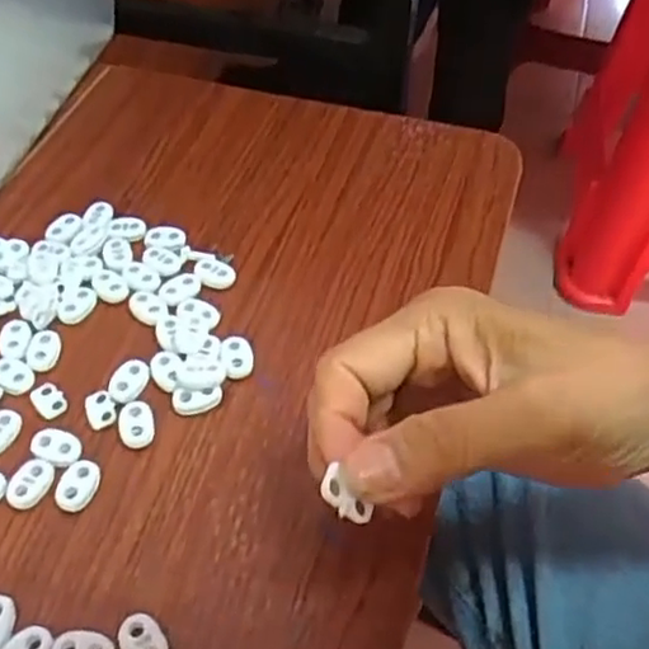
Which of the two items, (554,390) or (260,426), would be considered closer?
(554,390)

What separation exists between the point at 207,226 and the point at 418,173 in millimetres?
130

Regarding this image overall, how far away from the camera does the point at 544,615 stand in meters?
0.419

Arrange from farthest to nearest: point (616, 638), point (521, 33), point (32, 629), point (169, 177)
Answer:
point (521, 33) → point (169, 177) → point (616, 638) → point (32, 629)

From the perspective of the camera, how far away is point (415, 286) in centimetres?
42.0

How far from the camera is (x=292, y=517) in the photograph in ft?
1.109

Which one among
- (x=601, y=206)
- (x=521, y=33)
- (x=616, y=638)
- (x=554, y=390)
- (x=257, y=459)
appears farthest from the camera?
(x=521, y=33)

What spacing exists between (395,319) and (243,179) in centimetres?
22.3

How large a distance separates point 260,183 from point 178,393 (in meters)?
0.154

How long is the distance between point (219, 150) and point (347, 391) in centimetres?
26.0

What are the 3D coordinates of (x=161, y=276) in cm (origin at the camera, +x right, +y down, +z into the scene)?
(-8.4, -2.5, 40.9)

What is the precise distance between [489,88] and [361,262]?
91.7 cm

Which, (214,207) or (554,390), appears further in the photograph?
(214,207)

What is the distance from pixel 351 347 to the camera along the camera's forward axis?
0.870 feet

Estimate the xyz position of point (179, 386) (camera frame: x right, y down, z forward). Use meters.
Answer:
(-0.066, 0.028, 0.362)

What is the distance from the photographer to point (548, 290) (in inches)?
43.94

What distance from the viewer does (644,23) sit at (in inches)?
46.63

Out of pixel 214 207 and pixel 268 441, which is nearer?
pixel 268 441

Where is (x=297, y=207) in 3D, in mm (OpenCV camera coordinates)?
(-15, -67, 455)

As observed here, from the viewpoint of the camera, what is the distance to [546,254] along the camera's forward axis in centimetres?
113.3

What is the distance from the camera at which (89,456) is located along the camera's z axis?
346mm

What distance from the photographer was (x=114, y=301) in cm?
40.1

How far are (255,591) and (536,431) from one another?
0.137 metres
